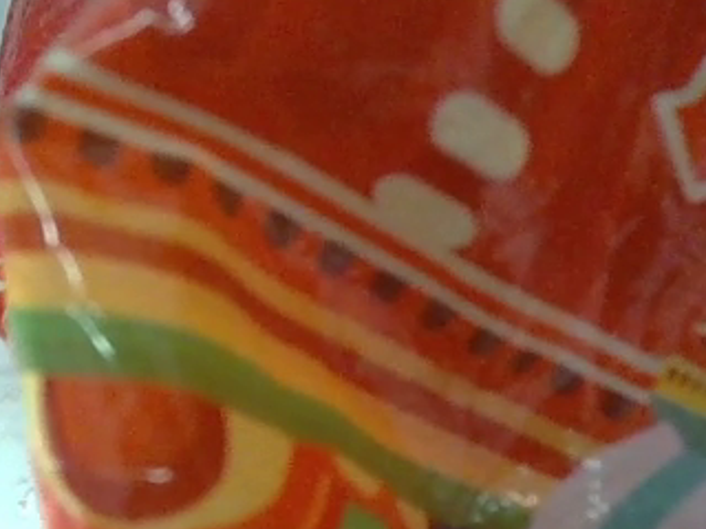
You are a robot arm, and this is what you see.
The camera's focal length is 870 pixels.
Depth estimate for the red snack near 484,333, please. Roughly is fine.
0.07 m
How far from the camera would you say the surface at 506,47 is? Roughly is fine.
0.07 m
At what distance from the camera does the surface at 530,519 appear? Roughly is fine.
0.06 m
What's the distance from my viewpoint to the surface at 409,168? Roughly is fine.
0.07 m
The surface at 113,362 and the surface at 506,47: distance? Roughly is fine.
0.04 m
